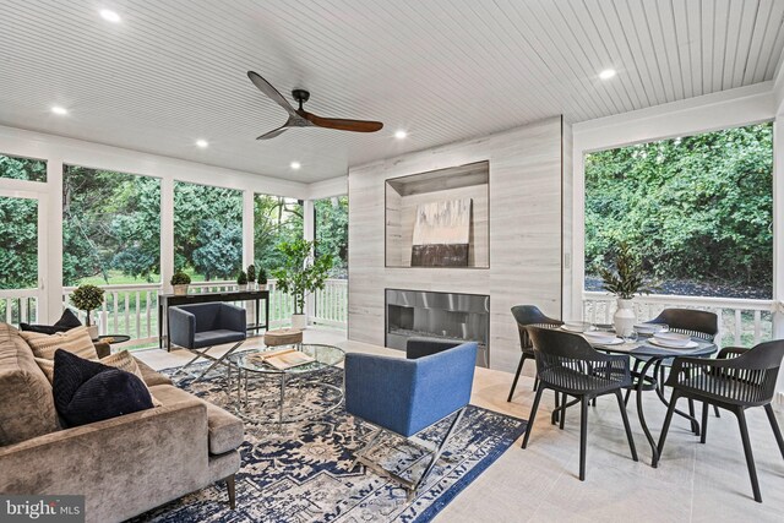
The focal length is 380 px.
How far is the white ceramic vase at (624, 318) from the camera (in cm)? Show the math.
Edges: (625, 298), (623, 338)
Physical span ≈ 28.4 cm
Apparent span = √((625 - 623)² + (338 - 298)²) = 40 px
Depth = focal length × physical span / apparent span = 380 × 28.4 / 40 = 269.8 cm
